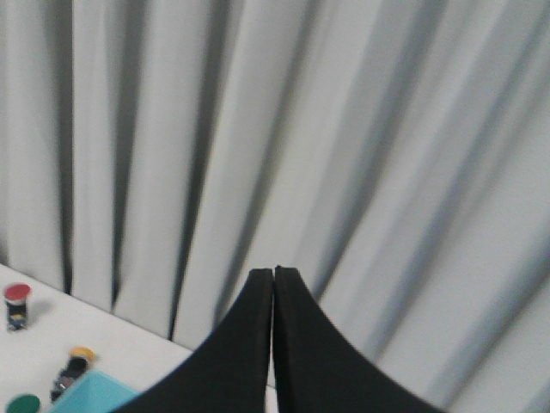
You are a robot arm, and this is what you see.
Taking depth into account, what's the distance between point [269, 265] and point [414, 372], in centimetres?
25.7 cm
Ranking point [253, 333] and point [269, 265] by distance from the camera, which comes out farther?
point [269, 265]
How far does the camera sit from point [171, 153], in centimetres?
57.8 cm
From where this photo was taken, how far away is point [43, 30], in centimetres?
57.1 cm
